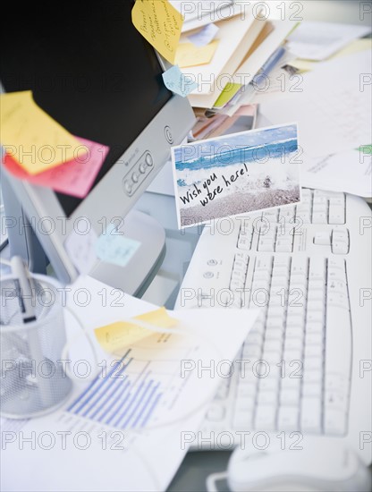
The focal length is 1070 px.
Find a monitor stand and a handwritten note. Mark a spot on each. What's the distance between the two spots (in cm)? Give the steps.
Monitor stand: at (102, 271), depth ≈ 118.1 cm
Handwritten note: at (66, 172), depth ≈ 100.1 cm
Offset across the image ≈ 9.9 cm
Depth offset = 118.1 - 100.1 = 18.0 cm
Straight-line distance = √(offset across the image² + depth offset²) = √(9.9² + 18.0²) = 20.5 cm
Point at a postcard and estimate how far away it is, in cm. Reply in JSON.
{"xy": [236, 173], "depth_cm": 123.3}
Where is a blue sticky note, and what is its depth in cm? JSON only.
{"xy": [115, 247], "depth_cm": 105.6}
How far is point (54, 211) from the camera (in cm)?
101.6
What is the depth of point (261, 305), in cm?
111.4
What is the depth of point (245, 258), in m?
1.187
